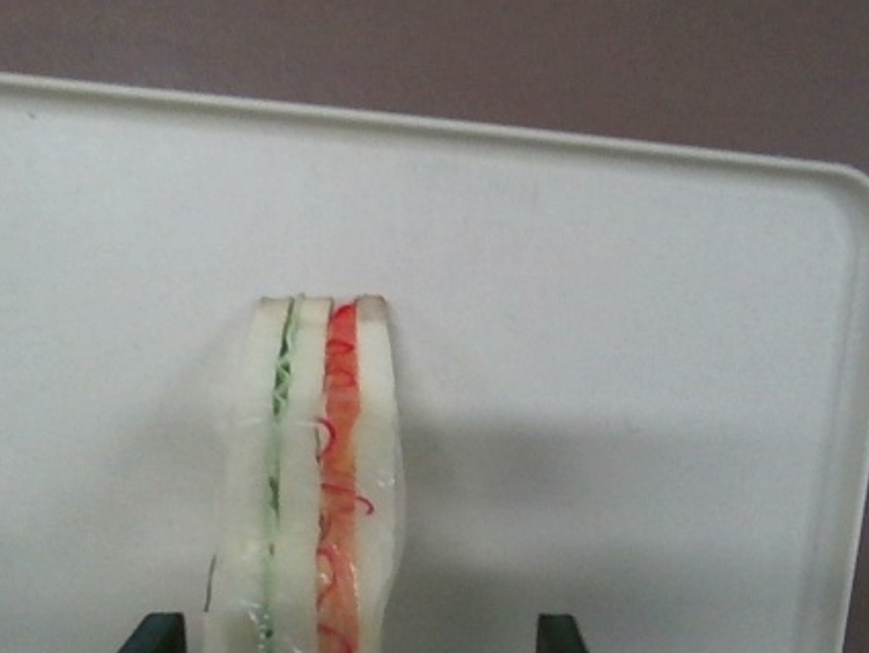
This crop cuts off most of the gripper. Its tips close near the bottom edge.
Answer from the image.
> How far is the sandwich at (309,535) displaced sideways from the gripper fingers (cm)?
1.8 left
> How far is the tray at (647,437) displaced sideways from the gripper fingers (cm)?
10.1 right
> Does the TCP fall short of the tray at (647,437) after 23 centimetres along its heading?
no
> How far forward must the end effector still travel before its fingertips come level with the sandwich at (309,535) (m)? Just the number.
0.050
